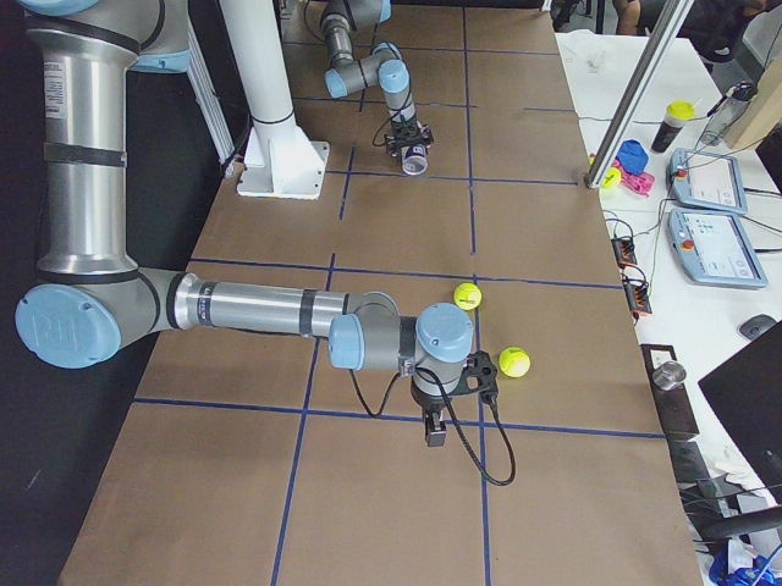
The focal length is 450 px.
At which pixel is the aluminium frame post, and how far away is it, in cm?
(634, 99), 117.7 cm
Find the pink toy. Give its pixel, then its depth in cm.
(642, 183), 157.5 cm
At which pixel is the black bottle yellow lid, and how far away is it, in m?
(678, 112), 1.560 m
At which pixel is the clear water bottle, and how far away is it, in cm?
(732, 108), 164.7 cm
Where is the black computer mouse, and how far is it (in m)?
(752, 326), 1.260 m
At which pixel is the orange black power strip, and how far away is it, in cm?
(623, 248), 138.2 cm
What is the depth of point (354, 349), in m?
0.600
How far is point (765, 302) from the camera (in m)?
1.315
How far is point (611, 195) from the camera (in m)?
1.569
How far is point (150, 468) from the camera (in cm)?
95.5
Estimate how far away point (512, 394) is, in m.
1.047
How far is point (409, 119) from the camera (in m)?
1.278
